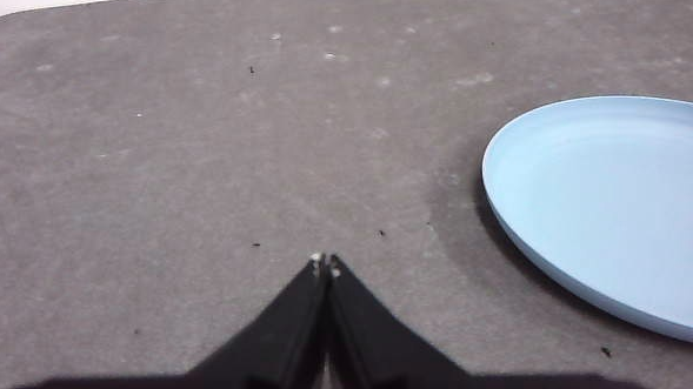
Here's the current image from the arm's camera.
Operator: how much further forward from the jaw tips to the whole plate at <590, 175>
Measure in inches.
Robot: 7.7
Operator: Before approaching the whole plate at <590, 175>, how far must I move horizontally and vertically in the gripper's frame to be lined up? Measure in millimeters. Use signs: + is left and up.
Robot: [-165, -52]
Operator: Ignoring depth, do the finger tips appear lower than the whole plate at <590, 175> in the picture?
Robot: yes
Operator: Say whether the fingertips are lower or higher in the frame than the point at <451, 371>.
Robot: higher
